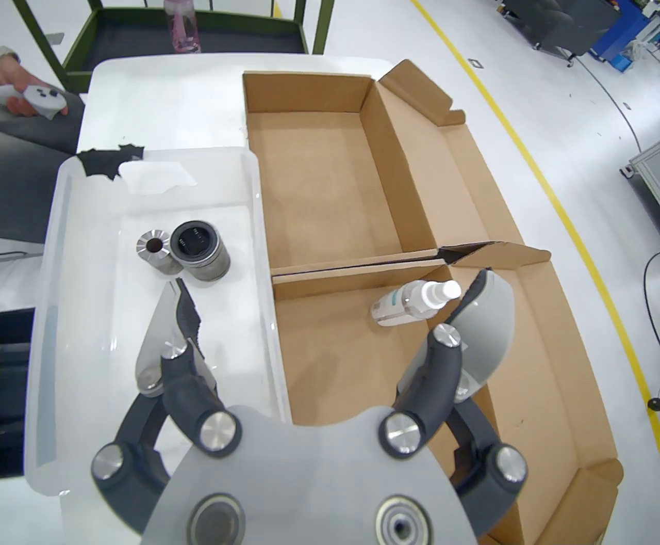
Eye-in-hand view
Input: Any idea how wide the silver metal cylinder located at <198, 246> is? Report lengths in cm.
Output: 4.7
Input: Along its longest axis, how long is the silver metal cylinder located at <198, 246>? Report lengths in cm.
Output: 7.4
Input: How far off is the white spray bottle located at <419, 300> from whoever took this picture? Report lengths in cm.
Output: 22.9
